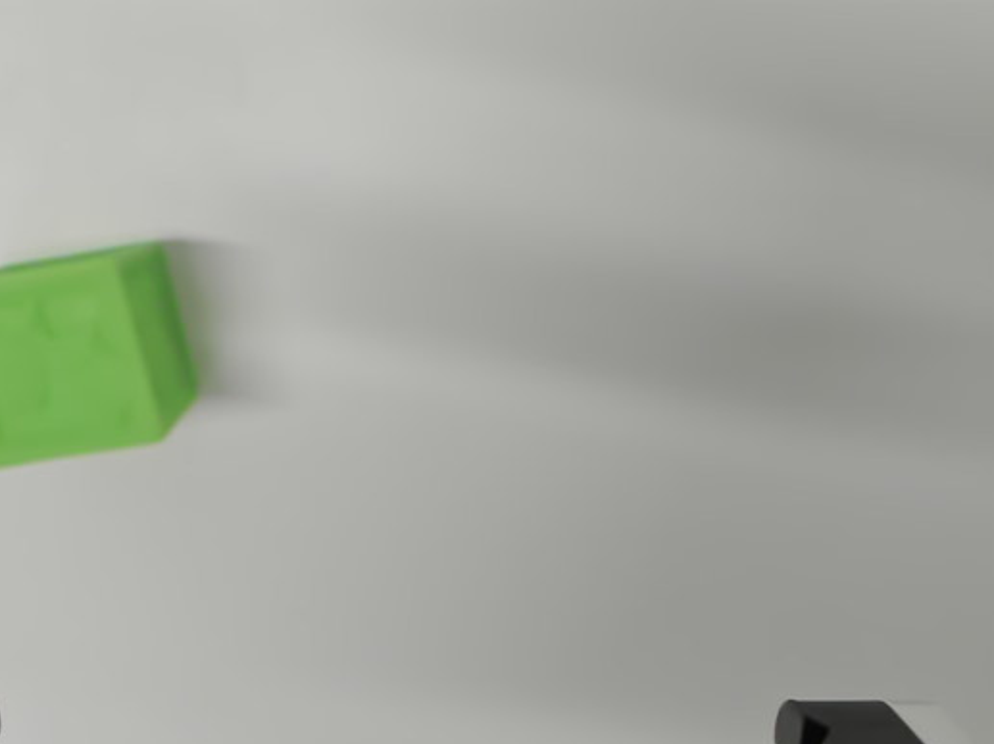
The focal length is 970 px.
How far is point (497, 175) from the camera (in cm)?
31.3
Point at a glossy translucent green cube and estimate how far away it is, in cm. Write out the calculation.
Location: (70, 360)
Endpoints: (44, 263), (87, 450)
Span in the image = √((87 − 44)² + (450 − 263)²) = 192 px
Actual span ≈ 5.4 cm
Distance = focal length × actual span ÷ span in the image = 970 × 5.4 ÷ 192 = 27.3 cm
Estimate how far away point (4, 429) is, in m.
0.29
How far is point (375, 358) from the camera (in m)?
0.33
